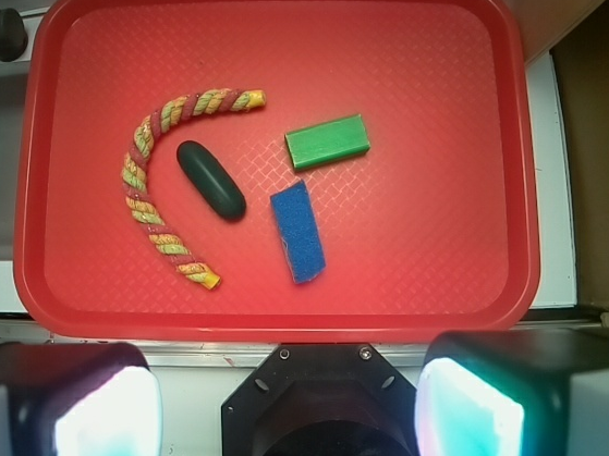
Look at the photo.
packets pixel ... Not in view
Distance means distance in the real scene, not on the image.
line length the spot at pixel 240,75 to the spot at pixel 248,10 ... 61 mm
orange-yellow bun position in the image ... Orange-yellow bun not visible
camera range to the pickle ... 266 mm
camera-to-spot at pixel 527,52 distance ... 300 mm
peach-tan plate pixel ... Peach-tan plate not found
